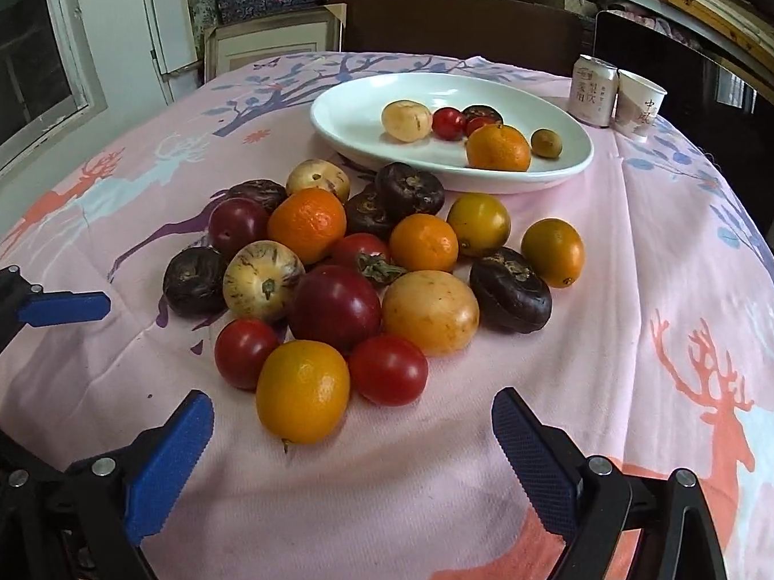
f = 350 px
Q1. Checking: how far is the drink can from my camera right now?
A1. around 310 mm

Q2. Do you know how wide the orange fruit is?
A2. around 35 mm

Q3. What's the straight distance from the orange fruit located at x=304, y=391 over to the drink can located at x=591, y=91?
A3. around 467 mm

Q4. Distance of the orange fruit from the lens?
A4. around 118 mm

